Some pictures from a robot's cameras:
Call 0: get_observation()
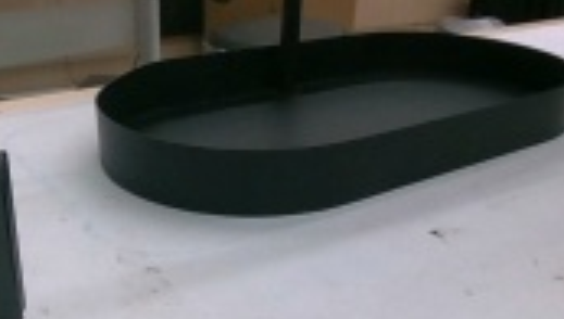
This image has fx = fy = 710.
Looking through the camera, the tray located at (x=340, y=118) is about 420 mm away.
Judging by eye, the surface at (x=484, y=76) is 495 mm from the camera.
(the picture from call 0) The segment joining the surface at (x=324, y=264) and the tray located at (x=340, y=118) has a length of 167 mm.
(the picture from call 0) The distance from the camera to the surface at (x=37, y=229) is 284 mm.
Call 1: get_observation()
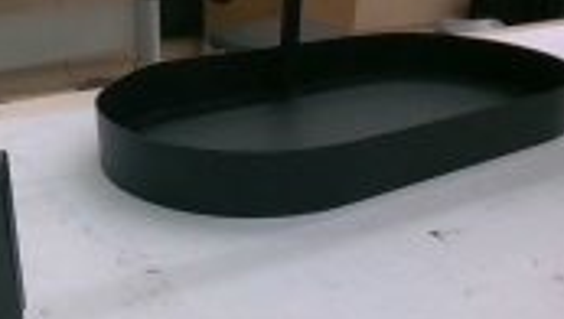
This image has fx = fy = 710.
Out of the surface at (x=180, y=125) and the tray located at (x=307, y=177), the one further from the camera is the surface at (x=180, y=125).
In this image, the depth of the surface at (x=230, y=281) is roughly 254 mm.
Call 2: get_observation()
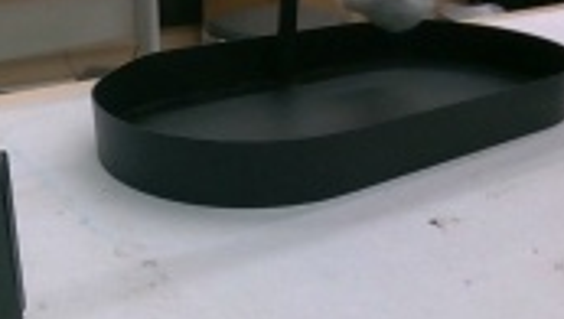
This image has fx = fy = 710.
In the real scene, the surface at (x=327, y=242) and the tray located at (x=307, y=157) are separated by 40 mm, point to point.
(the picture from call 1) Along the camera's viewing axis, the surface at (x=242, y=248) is 277 mm out.
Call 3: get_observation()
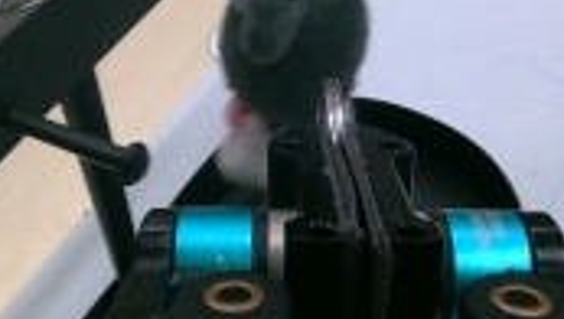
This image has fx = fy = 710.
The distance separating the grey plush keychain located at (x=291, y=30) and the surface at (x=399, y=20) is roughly 222 mm.
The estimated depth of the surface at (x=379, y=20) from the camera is 446 mm.
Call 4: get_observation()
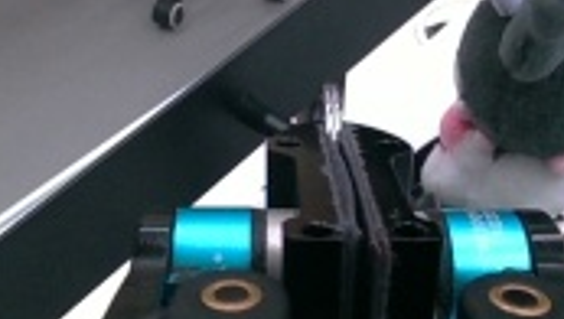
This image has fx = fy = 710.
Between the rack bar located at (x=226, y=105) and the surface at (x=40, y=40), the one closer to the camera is the rack bar located at (x=226, y=105).
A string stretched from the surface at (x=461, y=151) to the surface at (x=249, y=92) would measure 148 mm.
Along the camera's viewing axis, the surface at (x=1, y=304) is 110 mm out.
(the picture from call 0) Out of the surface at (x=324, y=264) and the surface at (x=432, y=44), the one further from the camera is the surface at (x=432, y=44).
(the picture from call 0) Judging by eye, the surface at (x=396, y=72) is 501 mm from the camera.
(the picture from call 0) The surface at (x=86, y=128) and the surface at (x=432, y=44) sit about 254 mm from each other.
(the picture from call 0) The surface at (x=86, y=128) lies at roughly 394 mm from the camera.
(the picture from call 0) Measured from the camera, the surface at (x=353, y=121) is 417 mm away.
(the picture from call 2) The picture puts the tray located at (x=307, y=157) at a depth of 296 mm.
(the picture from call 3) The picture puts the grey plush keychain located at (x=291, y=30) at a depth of 239 mm.
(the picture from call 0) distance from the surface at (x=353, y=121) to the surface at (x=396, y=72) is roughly 101 mm
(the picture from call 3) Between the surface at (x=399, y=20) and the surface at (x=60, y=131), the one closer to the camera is the surface at (x=60, y=131).
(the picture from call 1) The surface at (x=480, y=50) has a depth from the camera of 498 mm.
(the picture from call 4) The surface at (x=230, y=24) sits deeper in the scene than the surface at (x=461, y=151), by 1112 mm.
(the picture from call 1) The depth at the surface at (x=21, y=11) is 1890 mm.
